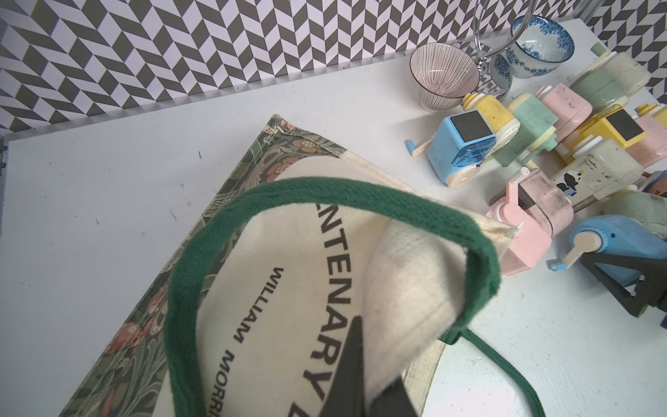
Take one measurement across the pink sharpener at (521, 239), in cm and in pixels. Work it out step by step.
Actual span ≈ 9.9 cm
Edges: (506, 190), (530, 268)
Span in the image = √((530 − 506)² + (268 − 190)²) = 82 px
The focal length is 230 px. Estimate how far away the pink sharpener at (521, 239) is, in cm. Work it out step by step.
Distance = focal length × actual span ÷ span in the image = 230 × 9.9 ÷ 82 = 27.8 cm
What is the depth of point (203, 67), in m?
0.396
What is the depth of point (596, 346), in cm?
32.2
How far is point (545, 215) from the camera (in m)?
0.317
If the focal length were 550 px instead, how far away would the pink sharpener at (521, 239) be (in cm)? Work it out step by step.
Distance = focal length × actual span ÷ span in the image = 550 × 9.9 ÷ 82 = 66.4 cm
